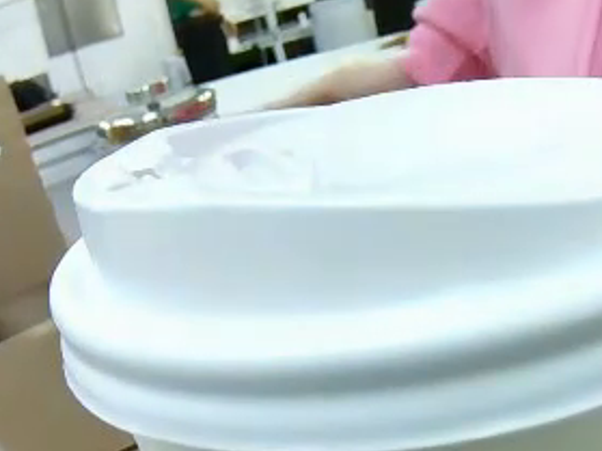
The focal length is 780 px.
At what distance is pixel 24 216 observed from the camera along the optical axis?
1.626 feet

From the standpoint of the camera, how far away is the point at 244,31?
5158mm

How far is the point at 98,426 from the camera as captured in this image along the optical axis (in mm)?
444

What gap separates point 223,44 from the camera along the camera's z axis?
4392mm

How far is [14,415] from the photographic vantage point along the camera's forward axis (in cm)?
42.4

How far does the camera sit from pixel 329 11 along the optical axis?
471.6cm

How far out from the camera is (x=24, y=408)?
16.74 inches
